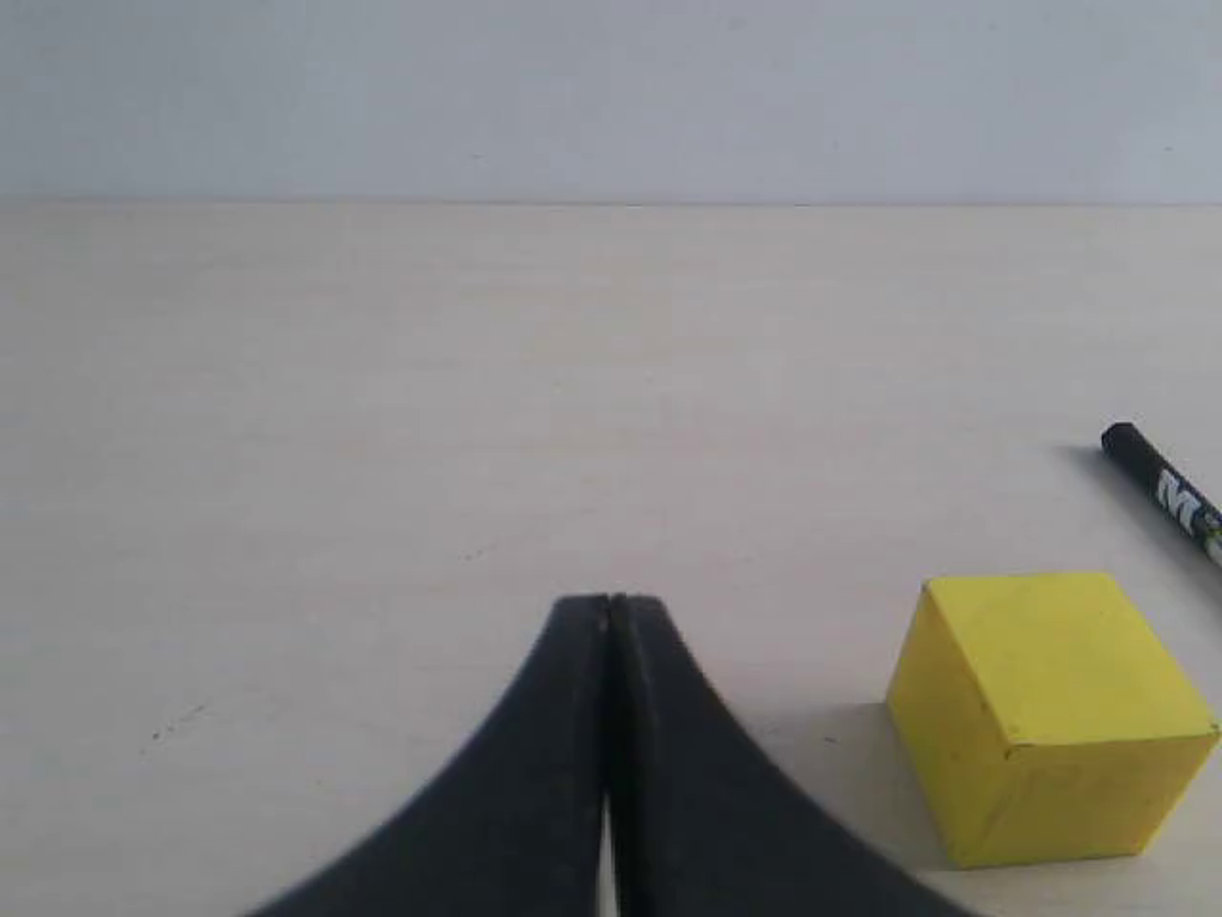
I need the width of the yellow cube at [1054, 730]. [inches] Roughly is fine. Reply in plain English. To grasp the yellow cube at [1054, 730], the gripper must open about 4 inches.
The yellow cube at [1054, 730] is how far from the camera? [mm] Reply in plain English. From where the picture was taken, the yellow cube at [1054, 730] is about 248 millimetres away.
